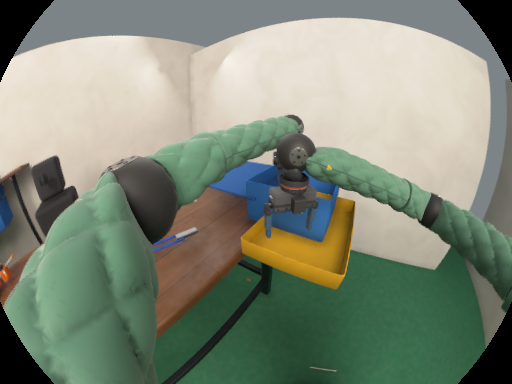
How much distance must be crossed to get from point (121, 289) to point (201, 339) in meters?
1.21

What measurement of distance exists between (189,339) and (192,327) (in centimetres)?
10.1

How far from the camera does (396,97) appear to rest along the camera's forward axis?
2.655ft

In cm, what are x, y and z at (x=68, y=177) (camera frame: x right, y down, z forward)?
(-178.2, -13.8, 86.3)

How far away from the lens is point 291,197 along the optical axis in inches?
14.70

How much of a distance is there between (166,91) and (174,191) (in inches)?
82.42

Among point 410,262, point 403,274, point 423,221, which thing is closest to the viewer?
point 423,221

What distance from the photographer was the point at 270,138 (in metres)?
0.37

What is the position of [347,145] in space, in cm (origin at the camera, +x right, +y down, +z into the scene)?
(75.0, -38.1, 119.9)

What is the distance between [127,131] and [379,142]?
238.3cm

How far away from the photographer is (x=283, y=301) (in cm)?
107.7

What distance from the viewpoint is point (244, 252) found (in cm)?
54.0

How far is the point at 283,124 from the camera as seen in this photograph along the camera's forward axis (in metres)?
0.42

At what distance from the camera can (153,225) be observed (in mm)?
151

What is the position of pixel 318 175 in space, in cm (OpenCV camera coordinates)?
(13.2, -3.5, 33.6)

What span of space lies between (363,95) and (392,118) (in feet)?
0.95

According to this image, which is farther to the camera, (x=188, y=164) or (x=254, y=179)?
(x=254, y=179)

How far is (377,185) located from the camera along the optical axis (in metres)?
0.32

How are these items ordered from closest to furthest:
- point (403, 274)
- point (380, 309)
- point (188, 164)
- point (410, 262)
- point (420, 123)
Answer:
point (188, 164) → point (420, 123) → point (380, 309) → point (403, 274) → point (410, 262)

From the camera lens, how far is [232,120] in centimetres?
171.0

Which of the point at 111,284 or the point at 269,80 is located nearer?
the point at 111,284

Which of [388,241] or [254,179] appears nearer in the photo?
[254,179]

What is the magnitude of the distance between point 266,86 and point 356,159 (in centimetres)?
138.9
